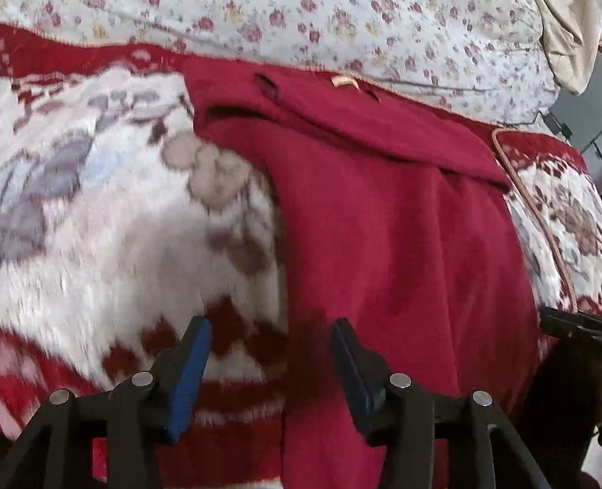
In the real scene, pixel [35, 364] and pixel [262, 93] are separated by 23.9cm, point to point.
The camera is separated from pixel [440, 320] by 16.4cm.
The camera is separated from pixel [262, 93] by 20.5cm.
